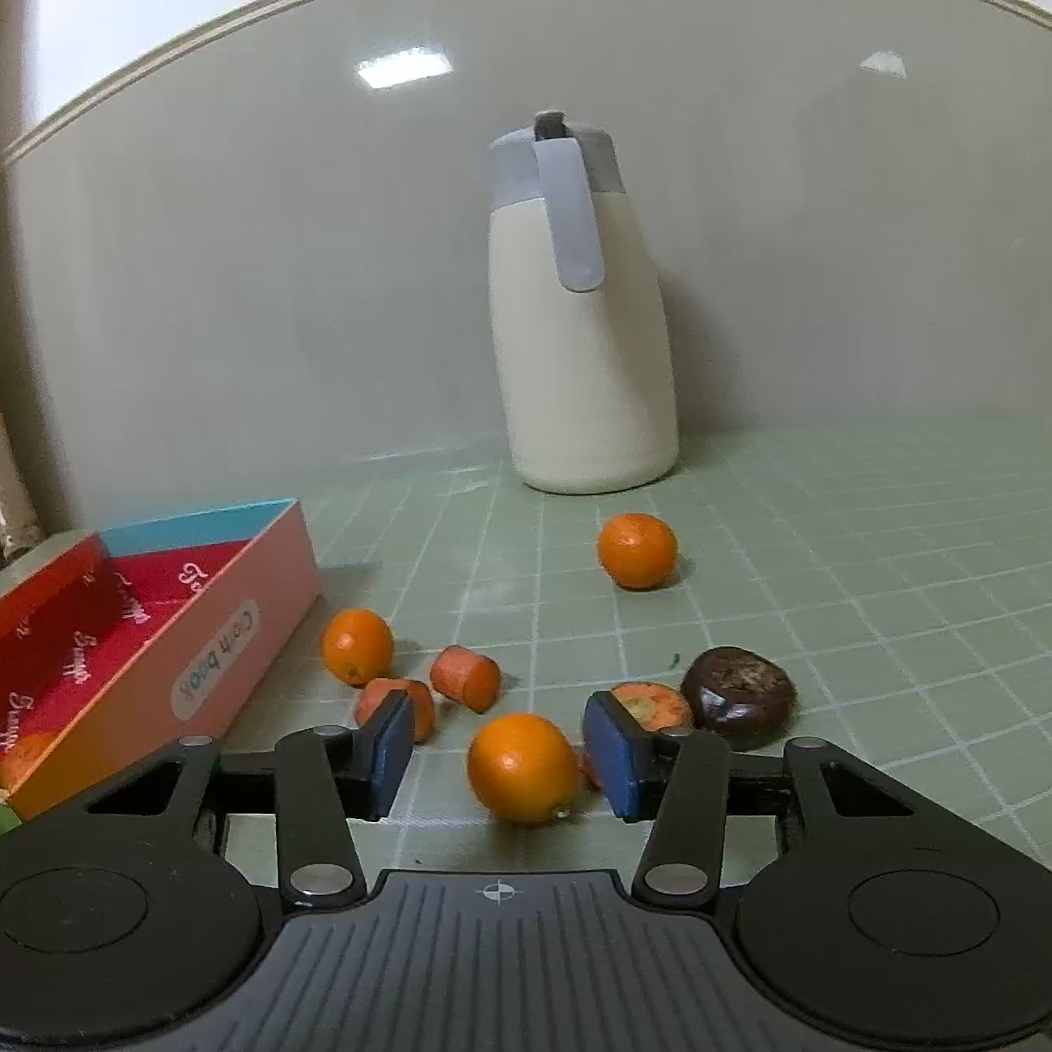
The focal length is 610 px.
Input: An arrow drawn on the photo from the smaller fruit near (358, 637) to the white thermos jug points which way horizontally, left or right?
A. left
B. right
Output: B
Input: Suppose the white thermos jug gets packed so it sits right over the smaller fruit near (358, 637). In the photo, does the white thermos jug move left or right?
A. right
B. left
Output: B
Input: In 'the white thermos jug is ___ the camera than the smaller fruit near (358, 637)', which phrase, closer to or farther from, would make the sentence wrong?
A. closer to
B. farther from
Output: A
Input: Shooting from very close at one fixed distance, which of the smaller fruit near (358, 637) or the white thermos jug would need fewer photos stitched together to cover all of it?
A. the smaller fruit
B. the white thermos jug
Output: A
Input: Making a collage where they overlap and the real depth order is kept, which of the large orange near (520, 757) or the white thermos jug goes behind?
A. the large orange
B. the white thermos jug
Output: B
Input: Suppose a lens blur is added that grows stronger with distance from the camera. Which of the smaller fruit near (358, 637) or the large orange near (520, 757) would be less blurred?
A. the smaller fruit
B. the large orange
Output: B
